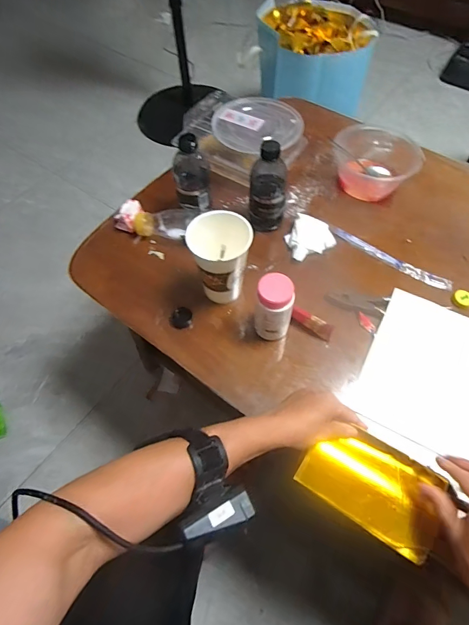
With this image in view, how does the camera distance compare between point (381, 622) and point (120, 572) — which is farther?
point (381, 622)

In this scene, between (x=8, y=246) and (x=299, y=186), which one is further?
(x=8, y=246)

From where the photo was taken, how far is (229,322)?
58.4 cm

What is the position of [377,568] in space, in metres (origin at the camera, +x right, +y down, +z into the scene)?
(0.294, 0.521, 0.800)

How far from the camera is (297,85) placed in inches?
46.95

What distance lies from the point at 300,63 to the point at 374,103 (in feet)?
1.791

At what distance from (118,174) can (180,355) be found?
1.134 metres

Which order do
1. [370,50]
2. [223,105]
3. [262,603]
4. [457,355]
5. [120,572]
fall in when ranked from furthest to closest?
[370,50]
[262,603]
[223,105]
[457,355]
[120,572]

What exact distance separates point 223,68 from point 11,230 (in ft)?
4.423

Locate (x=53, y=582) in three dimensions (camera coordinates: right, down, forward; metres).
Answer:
(-0.118, 0.177, 0.270)

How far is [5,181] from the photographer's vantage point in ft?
4.665

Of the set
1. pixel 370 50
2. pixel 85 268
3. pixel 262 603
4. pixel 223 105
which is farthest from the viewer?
pixel 370 50

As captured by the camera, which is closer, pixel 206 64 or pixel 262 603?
pixel 262 603

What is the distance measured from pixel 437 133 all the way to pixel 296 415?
155.2 cm

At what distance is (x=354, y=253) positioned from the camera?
0.646 meters

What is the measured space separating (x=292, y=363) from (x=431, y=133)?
1424 millimetres

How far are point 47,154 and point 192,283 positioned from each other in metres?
1.180

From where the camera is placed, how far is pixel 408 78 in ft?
5.557

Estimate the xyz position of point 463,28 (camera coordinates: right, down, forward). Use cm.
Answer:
(112.5, -139.9, 172.5)

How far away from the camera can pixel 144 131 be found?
5.112 ft

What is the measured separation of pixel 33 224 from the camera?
4.595ft

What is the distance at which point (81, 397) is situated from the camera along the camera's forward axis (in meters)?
1.024

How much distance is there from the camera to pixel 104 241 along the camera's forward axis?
2.192ft
